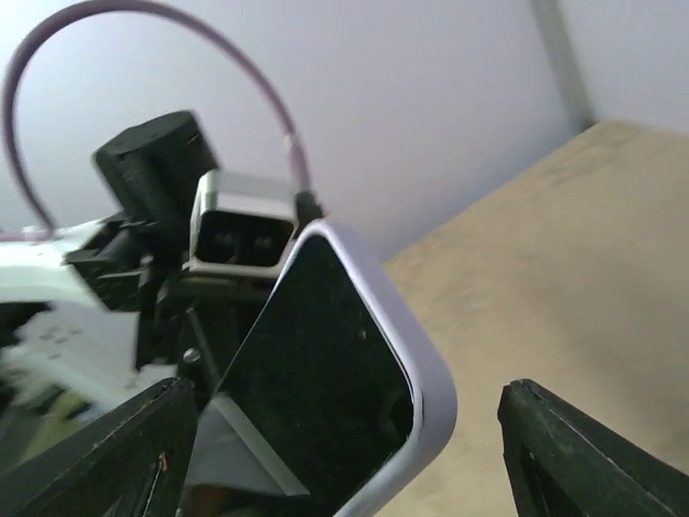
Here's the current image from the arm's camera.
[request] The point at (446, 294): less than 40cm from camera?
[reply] No
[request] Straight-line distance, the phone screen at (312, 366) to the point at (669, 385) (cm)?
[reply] 41cm
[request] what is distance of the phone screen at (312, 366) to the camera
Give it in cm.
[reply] 12cm
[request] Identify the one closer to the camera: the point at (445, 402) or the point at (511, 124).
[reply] The point at (445, 402)
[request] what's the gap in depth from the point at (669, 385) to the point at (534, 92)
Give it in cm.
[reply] 36cm
